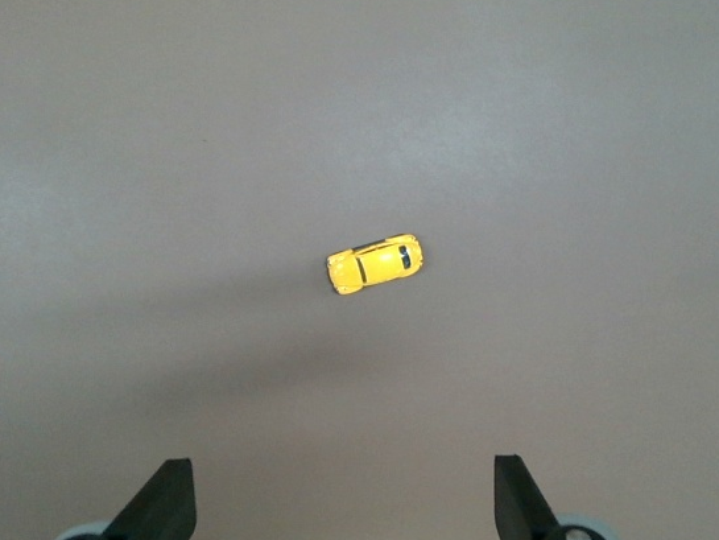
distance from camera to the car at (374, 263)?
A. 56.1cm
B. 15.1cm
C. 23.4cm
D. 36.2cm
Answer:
A
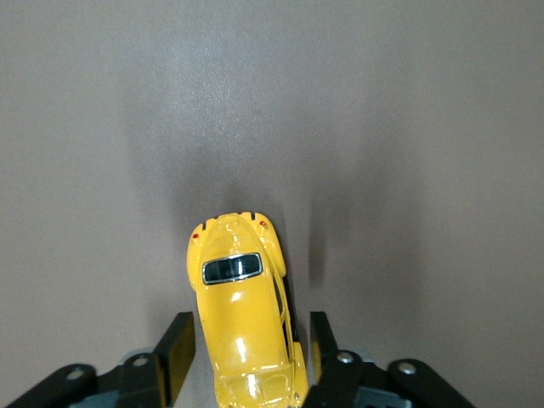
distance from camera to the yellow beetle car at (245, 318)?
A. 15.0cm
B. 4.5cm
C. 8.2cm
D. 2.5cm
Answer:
A
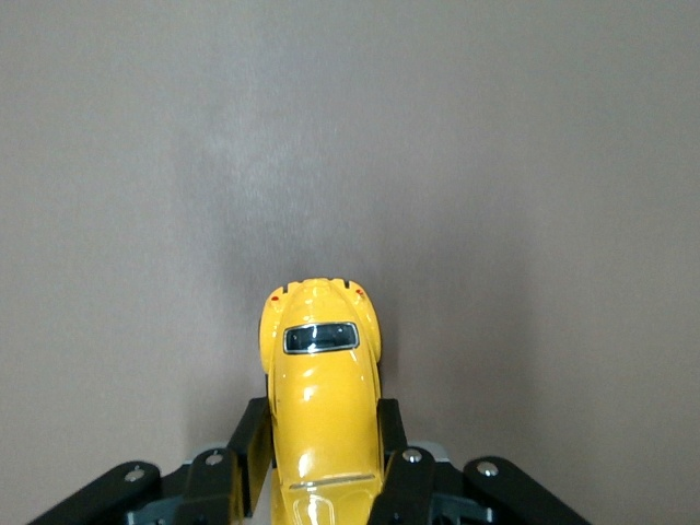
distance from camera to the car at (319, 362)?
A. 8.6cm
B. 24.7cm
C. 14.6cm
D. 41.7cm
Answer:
C
